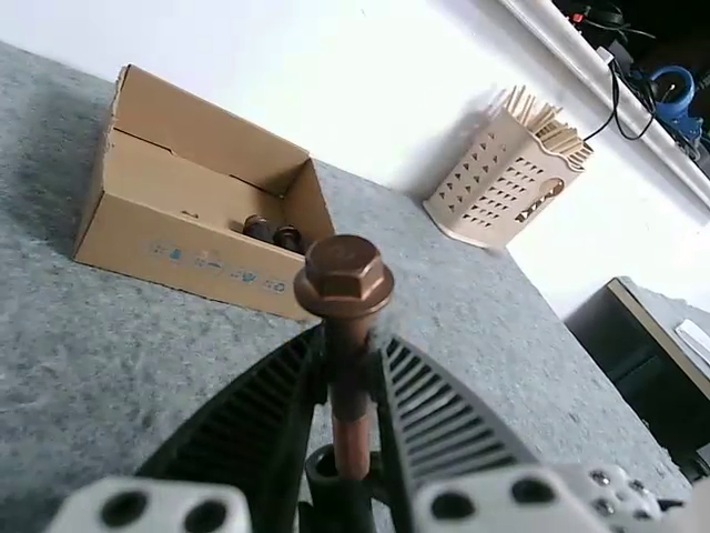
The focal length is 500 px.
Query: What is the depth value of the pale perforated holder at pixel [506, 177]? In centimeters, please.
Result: ~62.1 cm
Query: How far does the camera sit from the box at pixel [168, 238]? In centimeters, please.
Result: ~26.7 cm
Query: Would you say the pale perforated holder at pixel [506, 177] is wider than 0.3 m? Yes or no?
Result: no
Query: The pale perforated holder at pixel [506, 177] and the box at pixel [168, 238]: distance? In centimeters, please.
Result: ~46.5 cm
